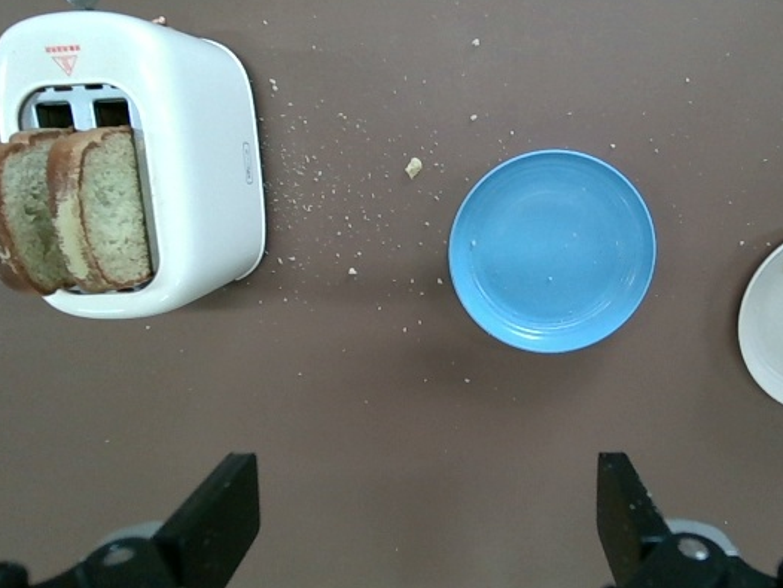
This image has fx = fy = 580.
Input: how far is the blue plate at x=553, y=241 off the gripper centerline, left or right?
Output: right: 9.4 cm
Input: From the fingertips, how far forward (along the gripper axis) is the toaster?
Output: 24.7 cm
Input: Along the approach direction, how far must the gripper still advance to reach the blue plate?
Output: 40.8 cm
